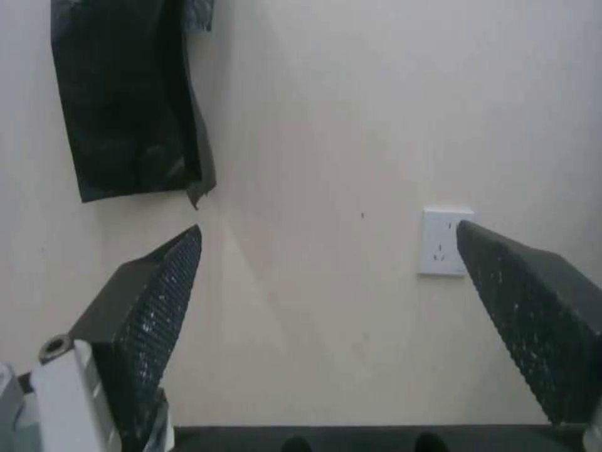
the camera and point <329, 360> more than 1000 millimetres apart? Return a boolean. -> false
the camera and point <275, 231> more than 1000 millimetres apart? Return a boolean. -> false
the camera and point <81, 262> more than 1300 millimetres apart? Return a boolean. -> false
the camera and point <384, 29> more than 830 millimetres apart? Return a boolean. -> false
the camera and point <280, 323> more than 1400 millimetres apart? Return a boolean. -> false
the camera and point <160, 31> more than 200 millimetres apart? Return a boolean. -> true
